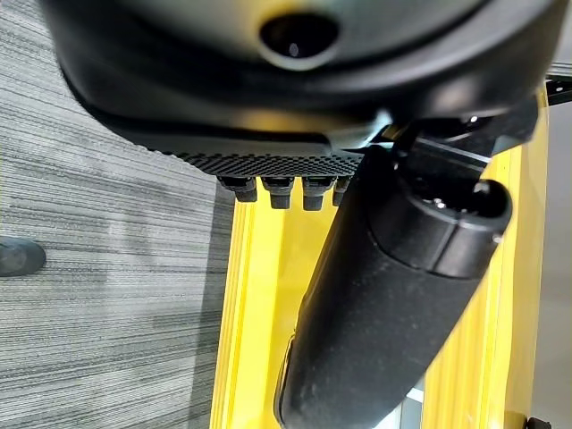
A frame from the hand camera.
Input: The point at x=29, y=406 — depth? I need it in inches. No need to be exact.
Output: 18
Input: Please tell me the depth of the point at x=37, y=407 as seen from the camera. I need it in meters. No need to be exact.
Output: 0.47
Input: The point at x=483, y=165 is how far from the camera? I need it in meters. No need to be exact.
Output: 0.06
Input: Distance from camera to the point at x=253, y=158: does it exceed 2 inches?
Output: yes
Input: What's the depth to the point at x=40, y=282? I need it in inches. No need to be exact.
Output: 19
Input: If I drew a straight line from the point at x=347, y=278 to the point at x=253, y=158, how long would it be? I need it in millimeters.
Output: 41
